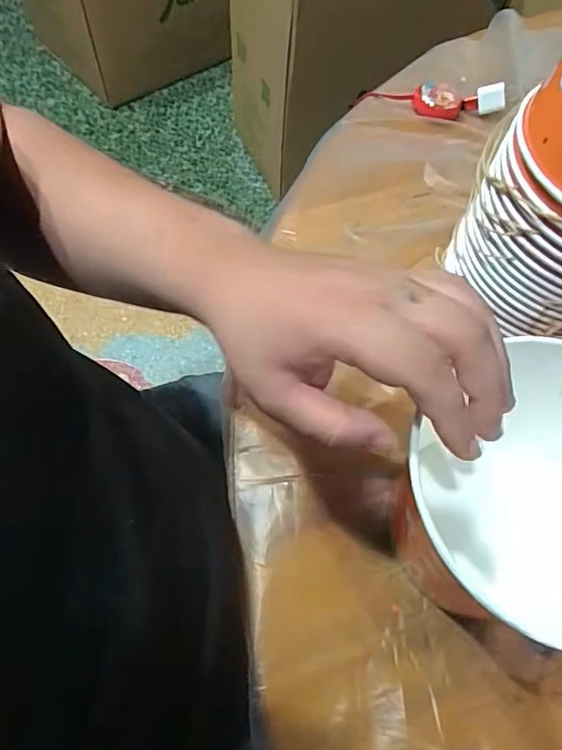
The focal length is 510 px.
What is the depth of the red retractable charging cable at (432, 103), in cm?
59.1
